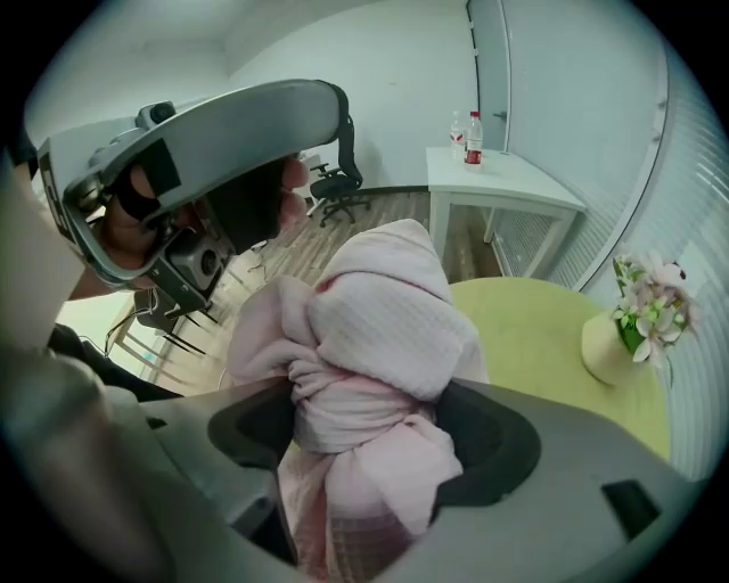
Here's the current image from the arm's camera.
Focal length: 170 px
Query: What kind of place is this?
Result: It is an office-like room with white walls and a wood-look floor.
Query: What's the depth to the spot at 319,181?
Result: 1.78m.
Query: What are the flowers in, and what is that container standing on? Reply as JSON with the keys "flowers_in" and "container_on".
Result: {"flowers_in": "pale vase", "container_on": "yellow-green table"}
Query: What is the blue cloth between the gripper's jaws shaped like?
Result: The cloth is pink, not blue.
